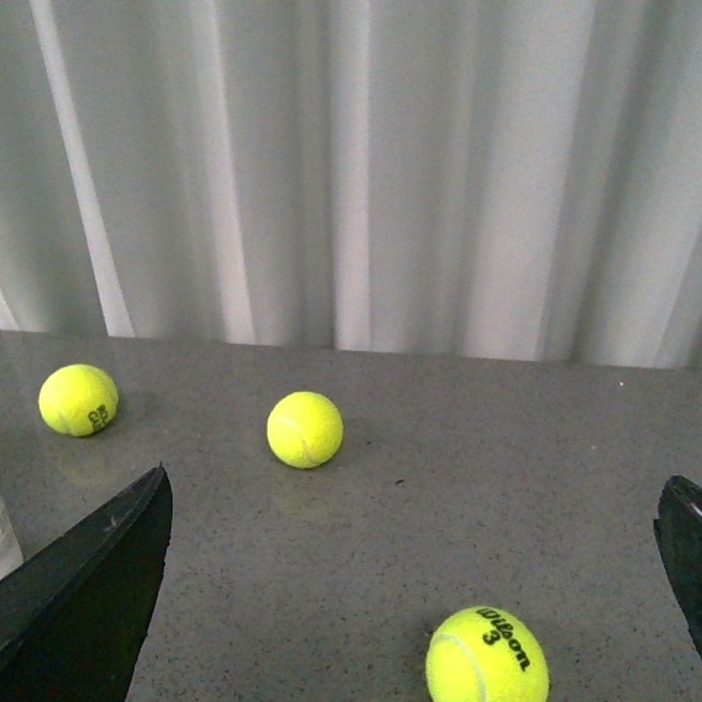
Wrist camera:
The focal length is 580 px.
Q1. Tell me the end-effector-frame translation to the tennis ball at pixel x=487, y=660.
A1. 6.1 cm to the right, then 22.2 cm down, then 10.9 cm forward.

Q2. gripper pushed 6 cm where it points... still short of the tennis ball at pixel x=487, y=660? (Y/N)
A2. Y.

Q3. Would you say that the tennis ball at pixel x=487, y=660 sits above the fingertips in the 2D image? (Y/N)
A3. N.

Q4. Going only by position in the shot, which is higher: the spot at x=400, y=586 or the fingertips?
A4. The fingertips.

